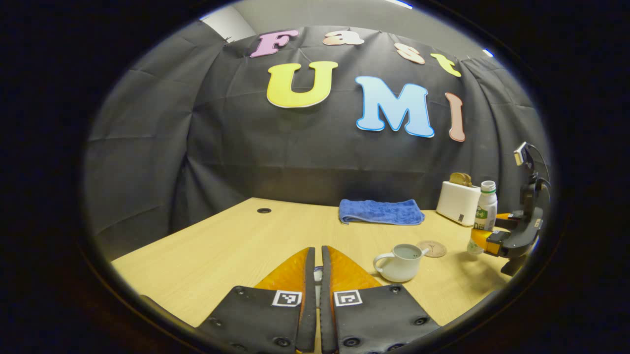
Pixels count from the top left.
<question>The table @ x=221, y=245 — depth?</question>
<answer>32.1cm, roughly.</answer>
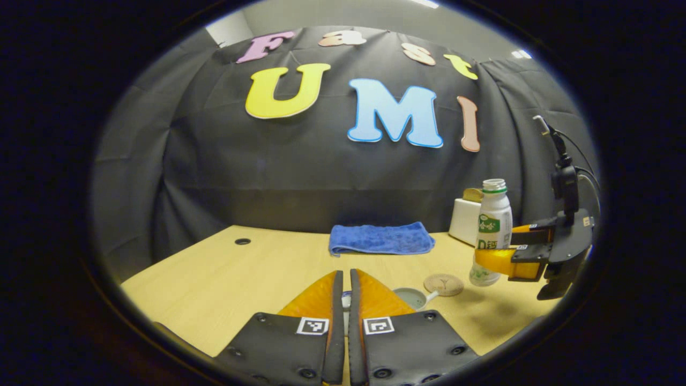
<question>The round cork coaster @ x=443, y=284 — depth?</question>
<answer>29.9cm, roughly.</answer>
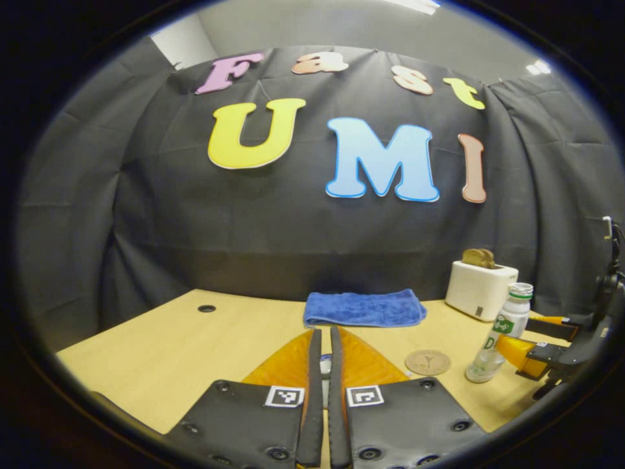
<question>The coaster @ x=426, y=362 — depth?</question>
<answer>29.3cm, roughly.</answer>
